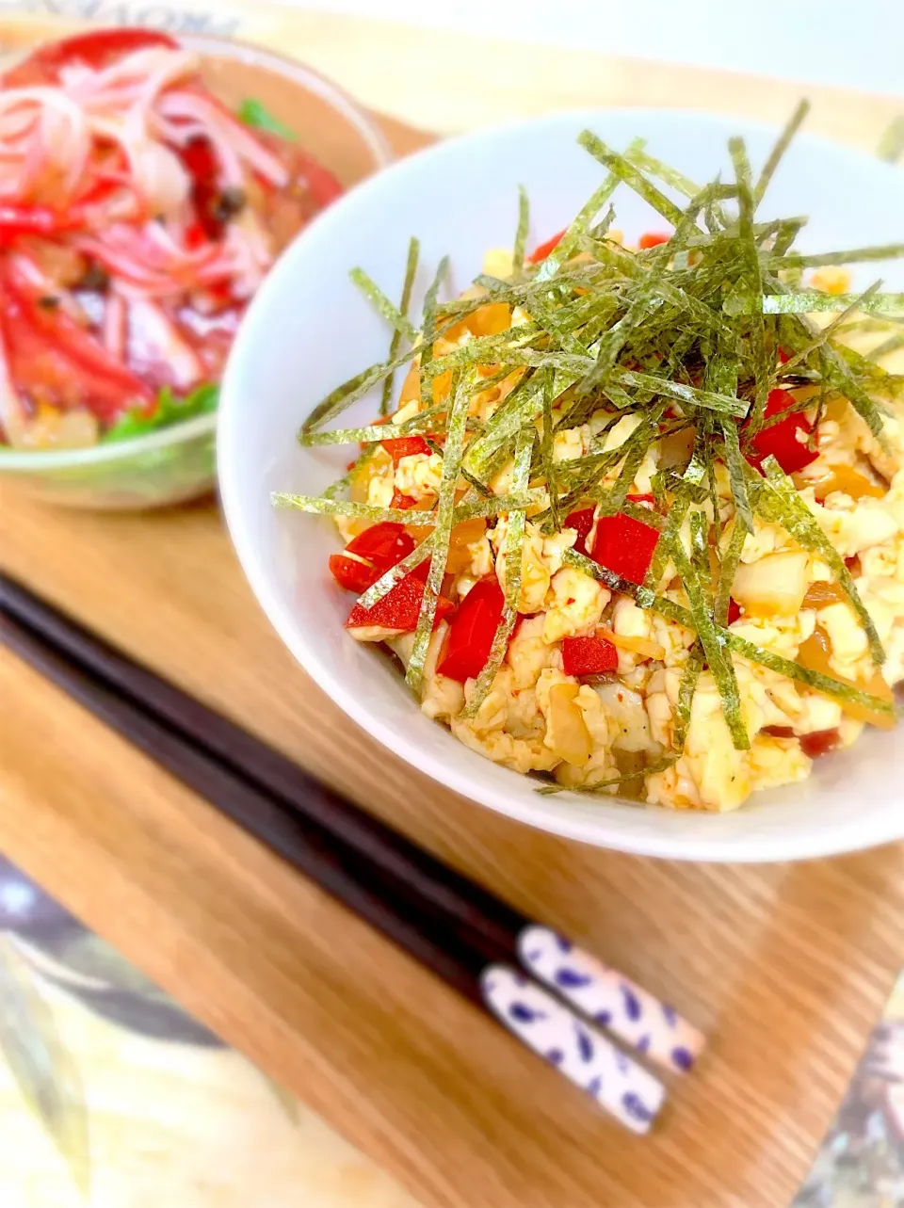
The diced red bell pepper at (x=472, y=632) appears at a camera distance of 20.1 centimeters.
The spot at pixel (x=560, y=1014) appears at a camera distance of 23.6 centimeters.
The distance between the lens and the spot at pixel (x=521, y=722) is 20.2 centimeters.
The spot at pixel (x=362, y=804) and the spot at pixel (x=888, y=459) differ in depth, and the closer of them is the spot at pixel (x=888, y=459).
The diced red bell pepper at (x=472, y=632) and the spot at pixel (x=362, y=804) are 7.6 centimeters apart.
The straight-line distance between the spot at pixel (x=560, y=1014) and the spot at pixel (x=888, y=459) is 13.1 centimeters.
